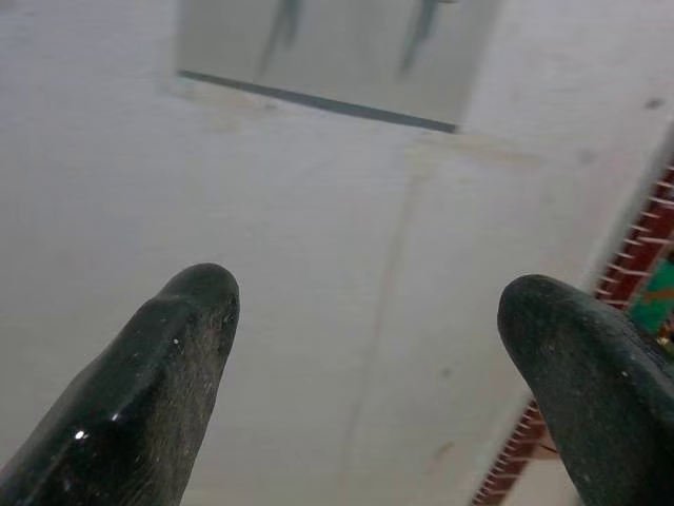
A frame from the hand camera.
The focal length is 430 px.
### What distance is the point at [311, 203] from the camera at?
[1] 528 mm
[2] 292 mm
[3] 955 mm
1

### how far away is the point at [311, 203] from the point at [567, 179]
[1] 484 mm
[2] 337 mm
2

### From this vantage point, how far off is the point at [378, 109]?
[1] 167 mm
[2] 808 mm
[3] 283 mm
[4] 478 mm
4

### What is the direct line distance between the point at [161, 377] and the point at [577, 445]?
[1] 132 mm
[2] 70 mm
2

